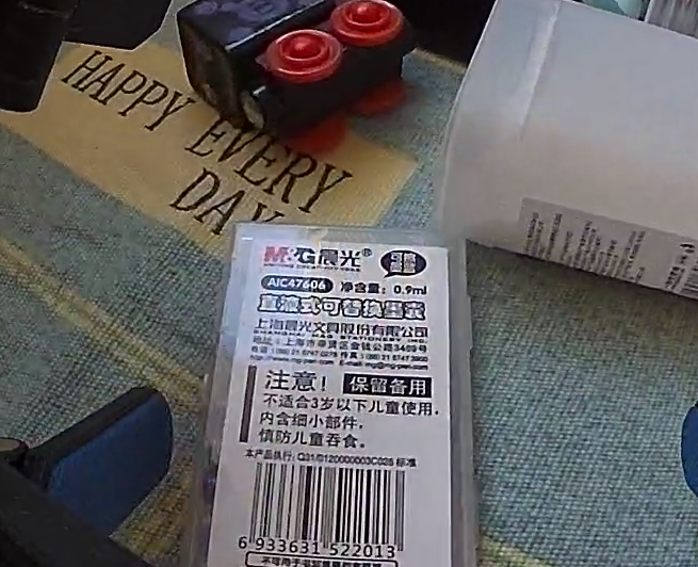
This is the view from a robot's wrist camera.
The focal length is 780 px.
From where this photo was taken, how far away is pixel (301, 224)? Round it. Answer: 20 cm
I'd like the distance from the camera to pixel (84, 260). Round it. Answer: 19 cm
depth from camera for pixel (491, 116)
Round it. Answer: 16 cm
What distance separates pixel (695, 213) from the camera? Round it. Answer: 16 cm
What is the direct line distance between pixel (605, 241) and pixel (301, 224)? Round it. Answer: 7 cm
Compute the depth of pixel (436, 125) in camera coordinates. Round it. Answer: 22 cm
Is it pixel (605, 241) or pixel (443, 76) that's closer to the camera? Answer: pixel (605, 241)
